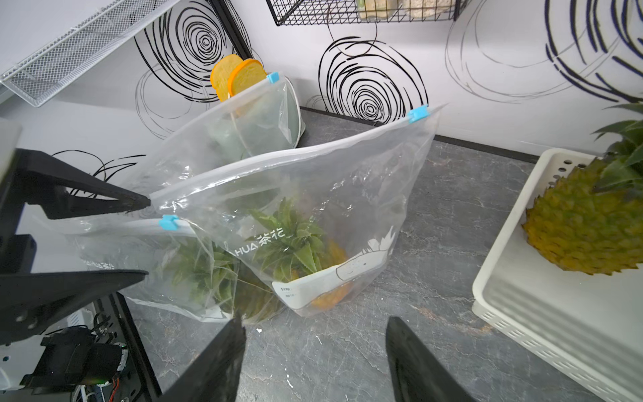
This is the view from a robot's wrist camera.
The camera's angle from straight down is 38°.
